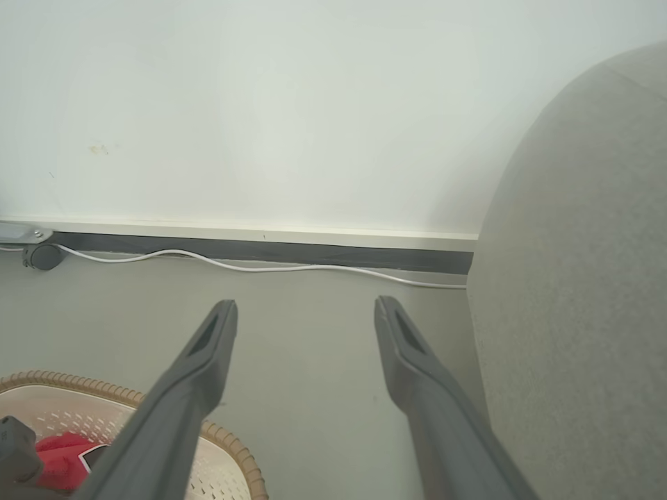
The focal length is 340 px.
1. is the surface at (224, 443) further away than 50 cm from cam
No.
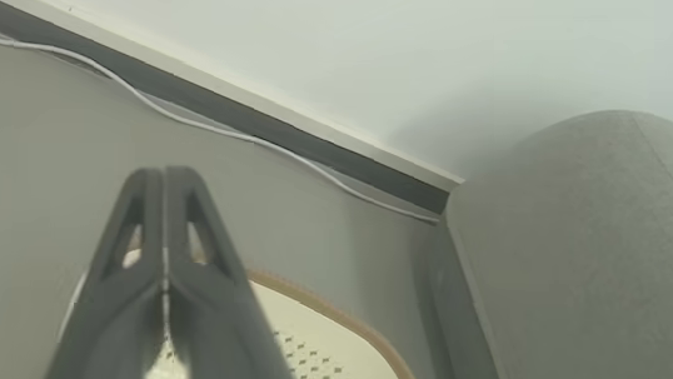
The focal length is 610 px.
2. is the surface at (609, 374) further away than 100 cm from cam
No.
